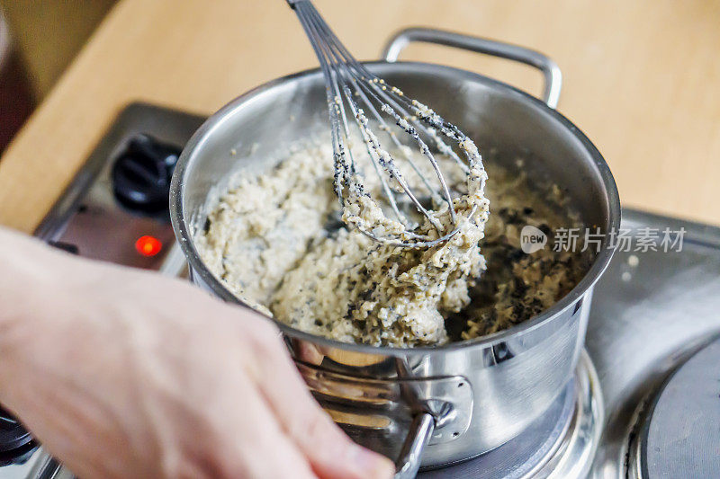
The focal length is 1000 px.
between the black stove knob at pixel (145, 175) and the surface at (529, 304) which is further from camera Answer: the black stove knob at pixel (145, 175)
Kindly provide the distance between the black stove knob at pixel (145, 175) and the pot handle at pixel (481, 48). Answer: 19.5 cm
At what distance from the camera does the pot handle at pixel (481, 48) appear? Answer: 51.3 cm
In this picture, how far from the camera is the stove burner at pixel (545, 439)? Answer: 46.0 cm
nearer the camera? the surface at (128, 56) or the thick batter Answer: the thick batter
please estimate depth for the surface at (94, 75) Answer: 62.9 cm
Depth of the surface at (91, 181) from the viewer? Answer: 56.8 cm
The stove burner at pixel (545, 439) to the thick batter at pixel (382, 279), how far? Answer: 10.8 cm
